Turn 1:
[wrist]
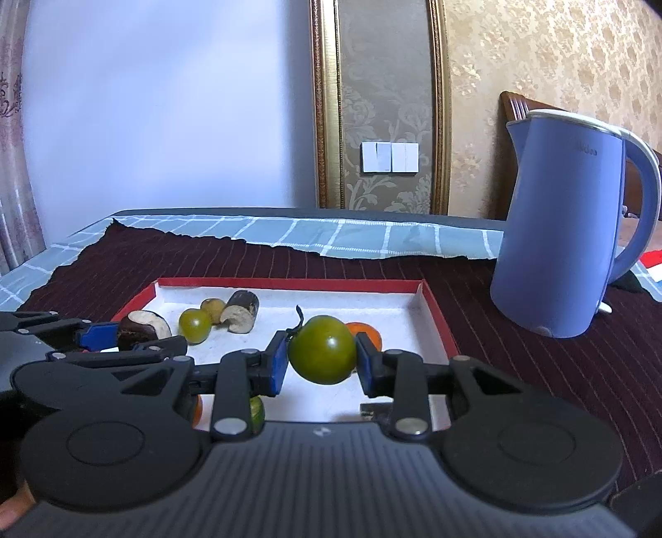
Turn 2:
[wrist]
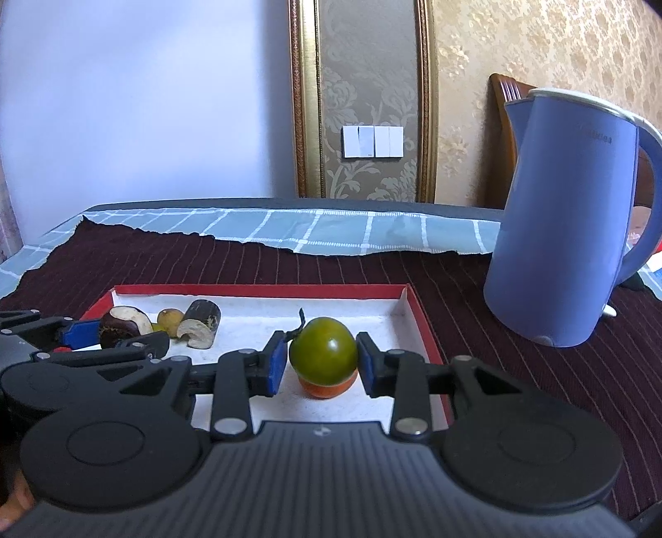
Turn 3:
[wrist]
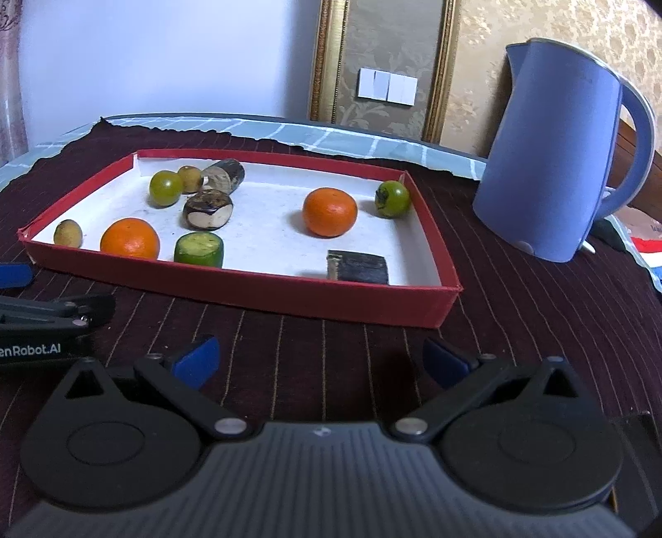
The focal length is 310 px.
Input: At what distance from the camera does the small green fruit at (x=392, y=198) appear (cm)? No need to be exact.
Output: 26 cm
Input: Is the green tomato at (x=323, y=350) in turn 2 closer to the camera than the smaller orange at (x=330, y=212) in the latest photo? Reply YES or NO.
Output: YES
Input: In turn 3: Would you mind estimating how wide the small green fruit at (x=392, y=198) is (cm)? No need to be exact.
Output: 3 cm
